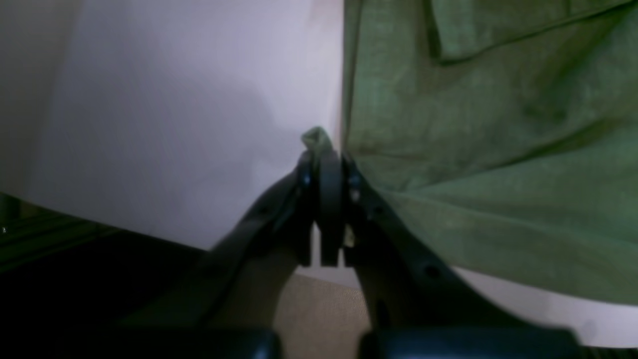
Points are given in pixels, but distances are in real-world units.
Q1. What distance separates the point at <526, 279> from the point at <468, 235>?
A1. 1.7 in

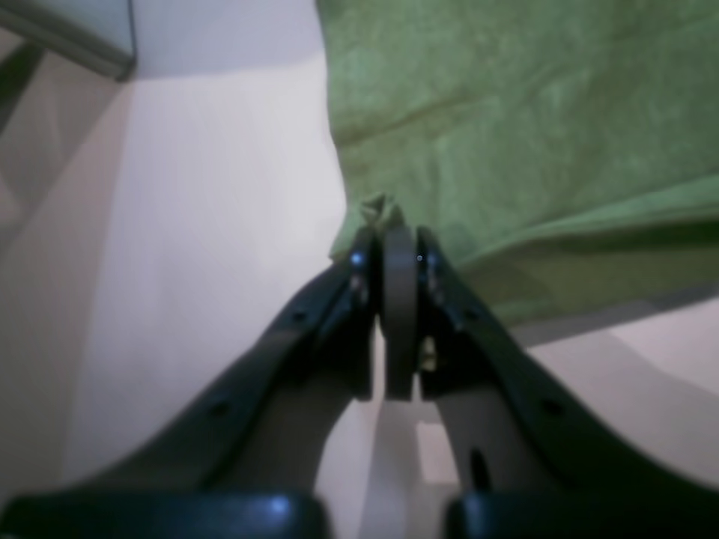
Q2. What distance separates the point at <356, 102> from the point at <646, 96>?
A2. 3.8 in

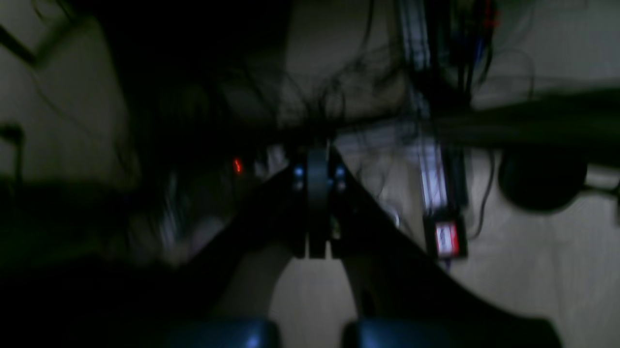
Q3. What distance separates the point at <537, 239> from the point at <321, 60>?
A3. 17.0 in

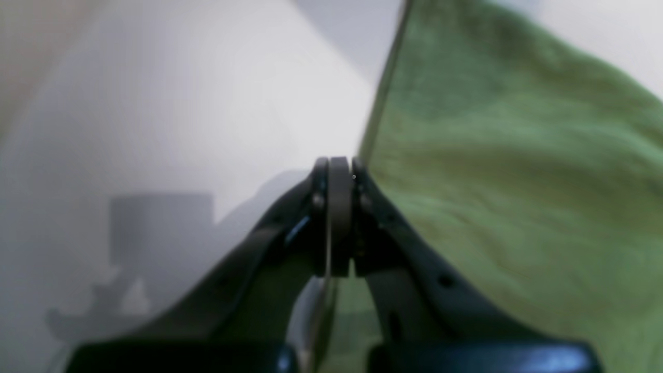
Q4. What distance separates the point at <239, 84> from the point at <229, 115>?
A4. 0.7 in

